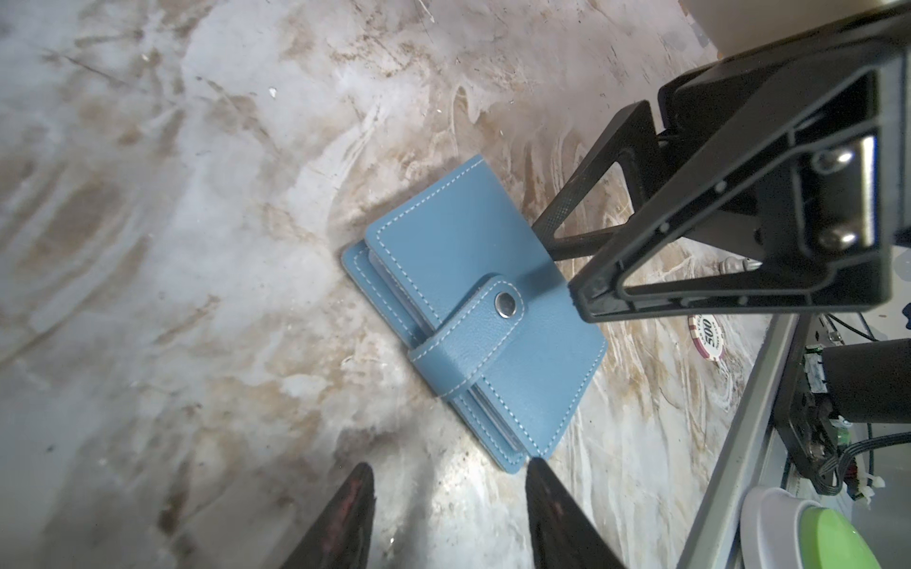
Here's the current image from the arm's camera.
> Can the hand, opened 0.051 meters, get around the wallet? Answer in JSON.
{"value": false}
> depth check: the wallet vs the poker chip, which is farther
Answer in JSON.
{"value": "poker chip"}
